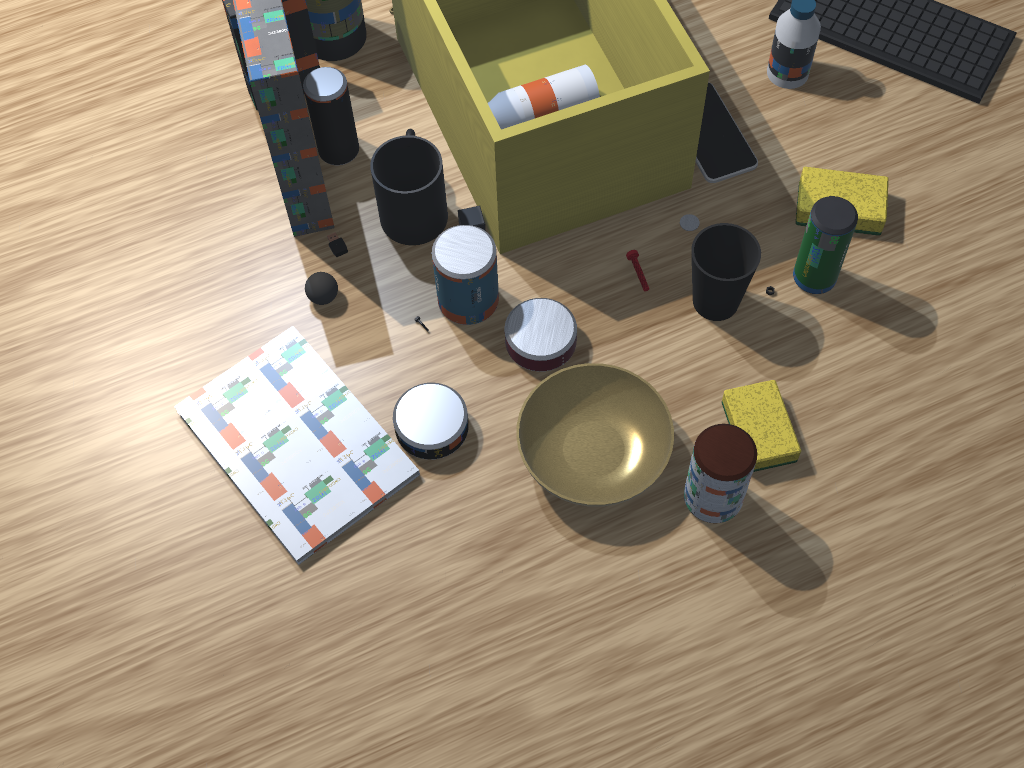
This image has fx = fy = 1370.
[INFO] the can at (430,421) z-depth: 1.54 m
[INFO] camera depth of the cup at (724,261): 1.62 m
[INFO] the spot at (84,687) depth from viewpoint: 1.44 m
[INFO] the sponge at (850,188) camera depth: 1.68 m
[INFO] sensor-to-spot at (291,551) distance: 1.49 m
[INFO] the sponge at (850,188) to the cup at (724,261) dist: 0.20 m
